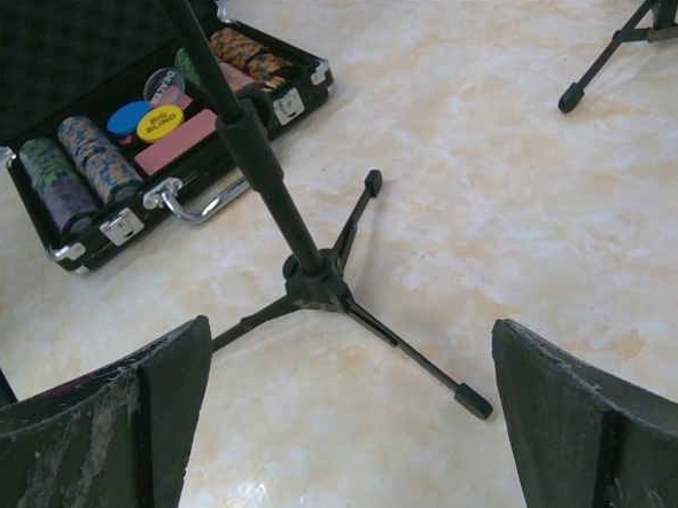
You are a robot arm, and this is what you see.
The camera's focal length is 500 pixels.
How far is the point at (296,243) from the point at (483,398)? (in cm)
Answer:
13.7 cm
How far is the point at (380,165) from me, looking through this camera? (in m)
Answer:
0.418 m
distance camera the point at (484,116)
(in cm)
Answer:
41.7 cm
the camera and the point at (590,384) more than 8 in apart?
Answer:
no
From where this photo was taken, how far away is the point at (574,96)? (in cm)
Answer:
38.2 cm
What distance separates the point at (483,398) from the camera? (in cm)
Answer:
27.4 cm
